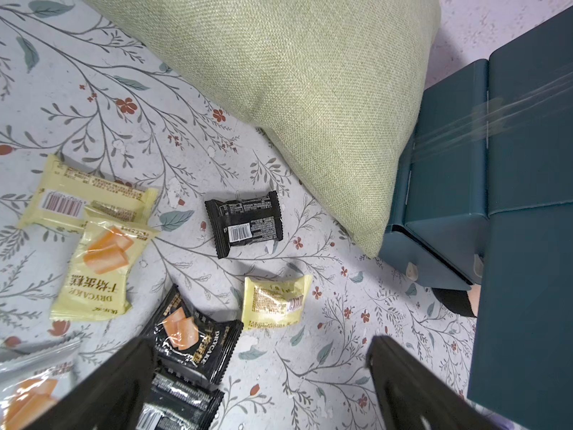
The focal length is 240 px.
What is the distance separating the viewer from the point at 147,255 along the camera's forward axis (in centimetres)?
20.0

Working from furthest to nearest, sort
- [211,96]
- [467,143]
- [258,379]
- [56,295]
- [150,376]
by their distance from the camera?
[467,143] → [258,379] → [211,96] → [56,295] → [150,376]

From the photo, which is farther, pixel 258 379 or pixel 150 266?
pixel 258 379

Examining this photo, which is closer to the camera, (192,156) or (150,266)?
(150,266)

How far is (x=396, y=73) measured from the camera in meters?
0.23

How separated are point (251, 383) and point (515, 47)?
42.6 cm

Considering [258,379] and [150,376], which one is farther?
[258,379]

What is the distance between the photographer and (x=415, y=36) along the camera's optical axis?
0.25 meters

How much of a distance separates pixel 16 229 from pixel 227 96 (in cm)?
18.2

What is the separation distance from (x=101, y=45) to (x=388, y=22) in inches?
10.08

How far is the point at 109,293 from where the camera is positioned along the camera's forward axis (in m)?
0.16

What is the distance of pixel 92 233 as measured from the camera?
15.7cm

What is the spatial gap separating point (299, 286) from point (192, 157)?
0.17 m

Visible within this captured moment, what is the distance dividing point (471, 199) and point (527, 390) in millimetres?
141

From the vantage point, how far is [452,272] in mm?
345

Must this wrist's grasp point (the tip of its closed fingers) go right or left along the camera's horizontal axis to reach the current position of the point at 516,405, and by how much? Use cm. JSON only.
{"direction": "right", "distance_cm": 15.3}

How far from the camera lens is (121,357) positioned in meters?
0.08

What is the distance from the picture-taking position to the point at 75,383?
162mm

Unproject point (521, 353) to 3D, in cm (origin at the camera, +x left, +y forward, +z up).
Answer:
(-15.5, 17.4, -8.6)

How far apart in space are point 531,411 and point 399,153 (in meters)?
0.21

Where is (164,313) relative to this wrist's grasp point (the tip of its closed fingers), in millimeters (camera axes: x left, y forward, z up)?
(91, 93, -25)

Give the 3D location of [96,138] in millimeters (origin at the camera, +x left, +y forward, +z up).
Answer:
(160, 189, 60)

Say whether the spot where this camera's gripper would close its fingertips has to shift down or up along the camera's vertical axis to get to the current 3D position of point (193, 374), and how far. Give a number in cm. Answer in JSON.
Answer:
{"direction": "down", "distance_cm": 7.5}

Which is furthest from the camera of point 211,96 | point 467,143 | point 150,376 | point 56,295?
point 467,143

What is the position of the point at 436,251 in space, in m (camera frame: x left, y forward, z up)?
(-0.187, 0.320, -0.043)

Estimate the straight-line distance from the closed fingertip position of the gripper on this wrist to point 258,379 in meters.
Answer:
0.18

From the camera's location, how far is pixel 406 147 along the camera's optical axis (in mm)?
330
